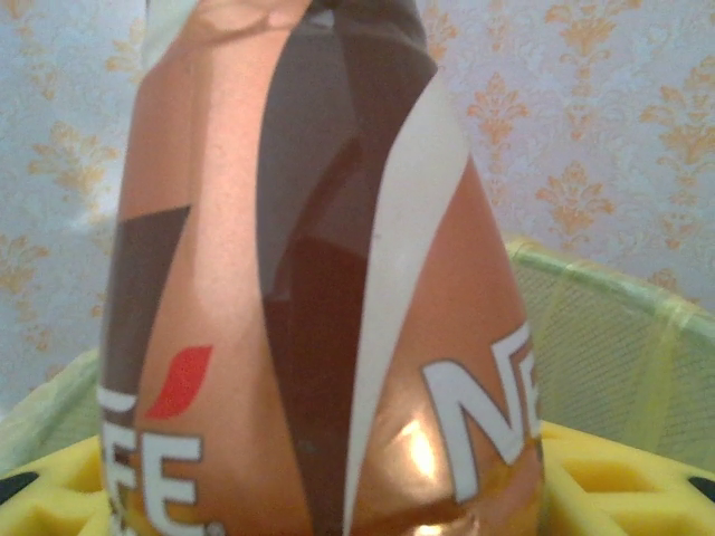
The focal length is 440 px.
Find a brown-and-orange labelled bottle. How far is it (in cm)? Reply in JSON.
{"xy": [318, 357], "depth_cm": 5.2}
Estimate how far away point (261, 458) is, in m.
0.049
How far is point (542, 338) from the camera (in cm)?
24.7
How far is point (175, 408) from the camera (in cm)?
5.0
